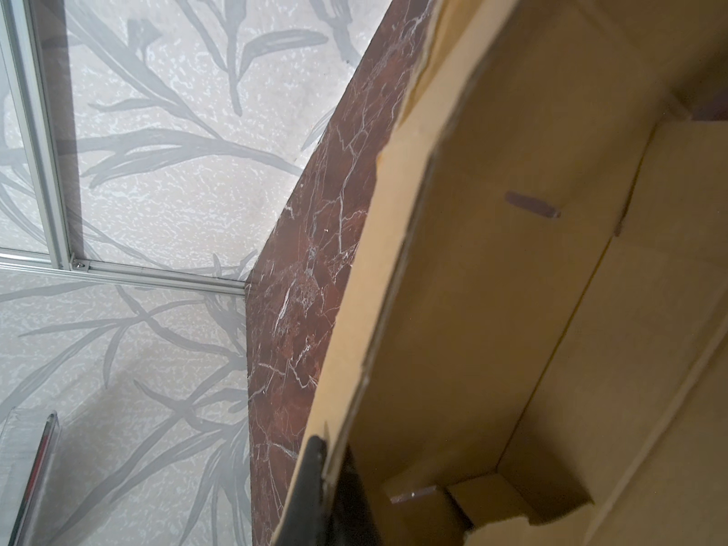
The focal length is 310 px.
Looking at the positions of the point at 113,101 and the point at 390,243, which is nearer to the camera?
the point at 390,243

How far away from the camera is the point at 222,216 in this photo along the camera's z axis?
63.0 centimetres

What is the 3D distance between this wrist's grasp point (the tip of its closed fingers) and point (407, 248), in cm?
6.5

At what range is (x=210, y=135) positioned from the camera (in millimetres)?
489

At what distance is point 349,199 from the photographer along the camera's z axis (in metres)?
0.406

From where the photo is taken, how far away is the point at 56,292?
1.893ft

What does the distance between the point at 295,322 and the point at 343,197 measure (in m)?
0.204

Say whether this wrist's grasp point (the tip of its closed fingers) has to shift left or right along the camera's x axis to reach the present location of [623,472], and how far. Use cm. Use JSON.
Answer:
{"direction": "right", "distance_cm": 13.7}

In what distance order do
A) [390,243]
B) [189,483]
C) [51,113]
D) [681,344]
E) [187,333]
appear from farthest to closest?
1. [187,333]
2. [189,483]
3. [51,113]
4. [681,344]
5. [390,243]

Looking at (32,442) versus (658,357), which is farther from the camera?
(32,442)

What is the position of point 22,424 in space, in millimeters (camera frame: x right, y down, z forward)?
(-508, 212, 392)

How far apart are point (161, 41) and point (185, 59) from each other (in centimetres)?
3.2

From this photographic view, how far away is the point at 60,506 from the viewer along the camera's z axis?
0.448 metres

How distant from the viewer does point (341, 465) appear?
7.7 cm

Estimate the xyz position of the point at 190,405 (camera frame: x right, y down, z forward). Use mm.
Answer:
(-384, 273, 631)

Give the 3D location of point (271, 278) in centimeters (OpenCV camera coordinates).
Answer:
(-19.2, 1.0, 60.8)

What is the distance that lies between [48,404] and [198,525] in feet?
1.151

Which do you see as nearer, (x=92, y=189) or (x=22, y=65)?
(x=22, y=65)

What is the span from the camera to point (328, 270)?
422 mm

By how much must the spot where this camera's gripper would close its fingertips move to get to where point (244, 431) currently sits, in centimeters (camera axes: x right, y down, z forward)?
(-26.5, 28.7, 57.7)

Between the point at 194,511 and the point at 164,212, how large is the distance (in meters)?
0.552

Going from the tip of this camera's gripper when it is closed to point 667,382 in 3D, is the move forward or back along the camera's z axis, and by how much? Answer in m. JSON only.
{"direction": "forward", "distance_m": 0.068}

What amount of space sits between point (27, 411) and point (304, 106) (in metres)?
0.615

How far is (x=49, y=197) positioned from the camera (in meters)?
0.455

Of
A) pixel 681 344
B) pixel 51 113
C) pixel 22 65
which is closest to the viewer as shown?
pixel 681 344

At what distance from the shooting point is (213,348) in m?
0.717

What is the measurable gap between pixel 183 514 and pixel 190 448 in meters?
0.106
